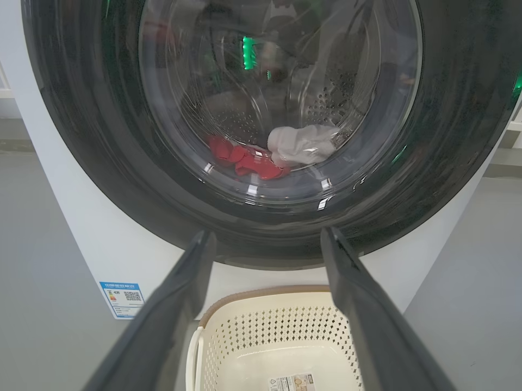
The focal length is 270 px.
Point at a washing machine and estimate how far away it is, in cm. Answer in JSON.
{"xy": [152, 80], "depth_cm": 28.0}
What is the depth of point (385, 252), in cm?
41.3
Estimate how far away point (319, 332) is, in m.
0.482
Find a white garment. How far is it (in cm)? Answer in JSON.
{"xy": [302, 145], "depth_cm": 40.7}
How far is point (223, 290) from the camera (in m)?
0.442
